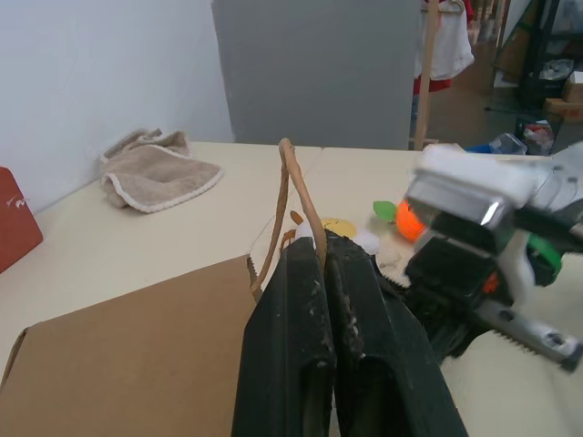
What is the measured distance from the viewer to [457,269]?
0.566ft

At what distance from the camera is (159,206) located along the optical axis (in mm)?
539

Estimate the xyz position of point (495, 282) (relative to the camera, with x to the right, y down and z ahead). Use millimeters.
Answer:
(100, 31, 175)

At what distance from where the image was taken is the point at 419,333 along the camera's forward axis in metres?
0.062

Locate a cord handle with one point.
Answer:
(293, 196)

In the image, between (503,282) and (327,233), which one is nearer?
(327,233)

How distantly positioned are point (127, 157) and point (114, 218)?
4.99 inches

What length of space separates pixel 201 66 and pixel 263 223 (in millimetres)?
559

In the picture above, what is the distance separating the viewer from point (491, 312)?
17.0cm

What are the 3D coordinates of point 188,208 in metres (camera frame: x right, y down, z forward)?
(-0.155, -0.017, 0.537)

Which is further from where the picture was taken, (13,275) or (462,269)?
(13,275)

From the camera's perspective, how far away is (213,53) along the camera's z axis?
887 millimetres

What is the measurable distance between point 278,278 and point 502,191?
4.23 inches

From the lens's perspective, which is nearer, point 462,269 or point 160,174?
point 462,269

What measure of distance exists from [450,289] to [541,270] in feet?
0.202

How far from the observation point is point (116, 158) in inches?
23.68

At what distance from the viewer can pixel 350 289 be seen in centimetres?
6.7

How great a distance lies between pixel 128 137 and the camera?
67.9 centimetres
